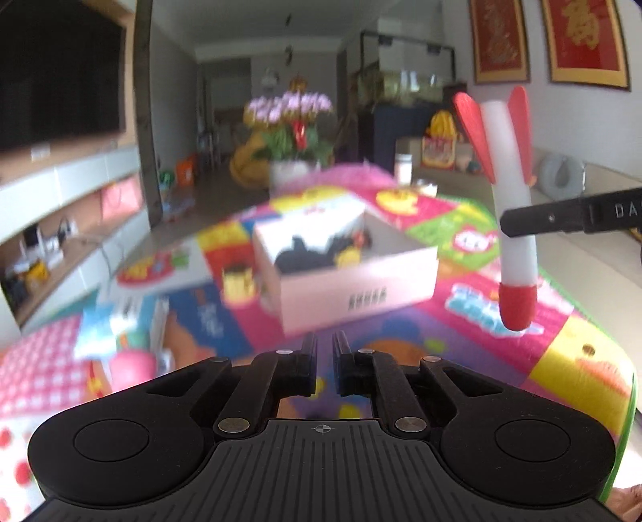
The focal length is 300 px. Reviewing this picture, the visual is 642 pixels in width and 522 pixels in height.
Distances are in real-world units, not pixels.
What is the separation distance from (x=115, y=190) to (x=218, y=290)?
2.044 meters

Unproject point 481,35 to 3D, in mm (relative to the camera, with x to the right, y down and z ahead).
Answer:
(1427, -2046, 1797)

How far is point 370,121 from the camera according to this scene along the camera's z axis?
2.310m

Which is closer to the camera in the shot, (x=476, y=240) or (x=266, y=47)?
(x=476, y=240)

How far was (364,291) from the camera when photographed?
33.3 centimetres

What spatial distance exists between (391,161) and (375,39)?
1203mm

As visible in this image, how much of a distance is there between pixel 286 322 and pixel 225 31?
553.0cm

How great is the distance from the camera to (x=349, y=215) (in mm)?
505

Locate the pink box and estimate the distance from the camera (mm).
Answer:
(353, 277), 322 mm

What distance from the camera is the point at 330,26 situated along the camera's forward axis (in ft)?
12.762

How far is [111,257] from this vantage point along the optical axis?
1.521m

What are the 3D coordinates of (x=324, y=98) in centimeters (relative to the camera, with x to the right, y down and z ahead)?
(1.3, -80.0, 128.9)

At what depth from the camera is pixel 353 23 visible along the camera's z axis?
372.7 cm

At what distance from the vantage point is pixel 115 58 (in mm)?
1460

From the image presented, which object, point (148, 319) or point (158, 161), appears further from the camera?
point (158, 161)

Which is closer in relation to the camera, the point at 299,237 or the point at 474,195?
the point at 299,237

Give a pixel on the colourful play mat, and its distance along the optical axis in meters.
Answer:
[474, 313], 0.339 meters

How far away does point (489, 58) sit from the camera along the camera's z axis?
182.2 centimetres

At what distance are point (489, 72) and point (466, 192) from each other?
1.498m
